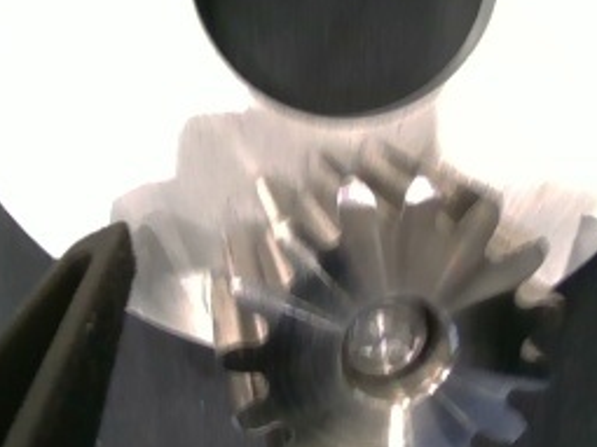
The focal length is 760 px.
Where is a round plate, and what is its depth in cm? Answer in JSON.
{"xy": [111, 125], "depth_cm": 12.4}
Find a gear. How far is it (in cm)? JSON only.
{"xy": [375, 324], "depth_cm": 10.9}
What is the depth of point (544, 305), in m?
0.108
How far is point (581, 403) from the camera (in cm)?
16.1
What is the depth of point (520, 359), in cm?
10.9
